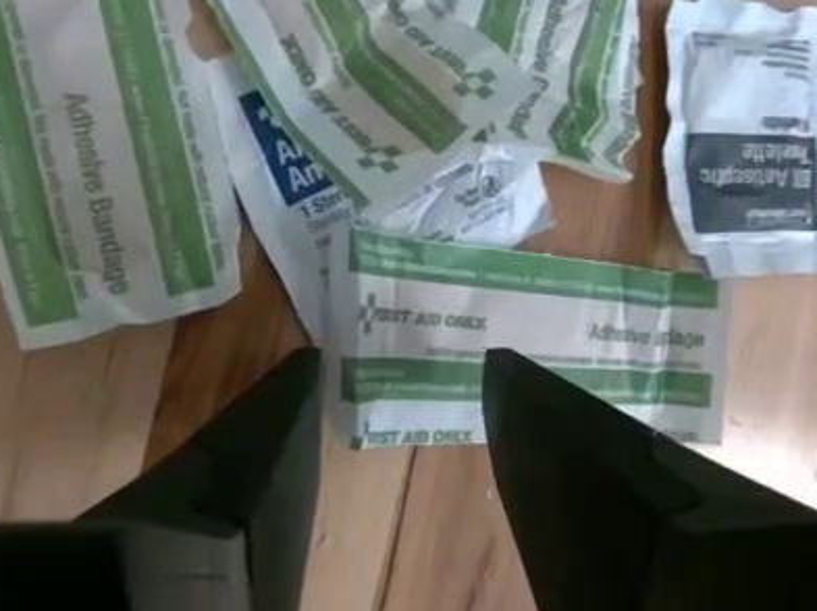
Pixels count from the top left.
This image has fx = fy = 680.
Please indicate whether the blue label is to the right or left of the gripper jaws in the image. left
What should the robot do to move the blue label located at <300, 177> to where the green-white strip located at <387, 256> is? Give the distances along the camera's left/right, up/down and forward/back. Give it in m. 0.014 m to the right, 0.012 m down, 0.006 m forward
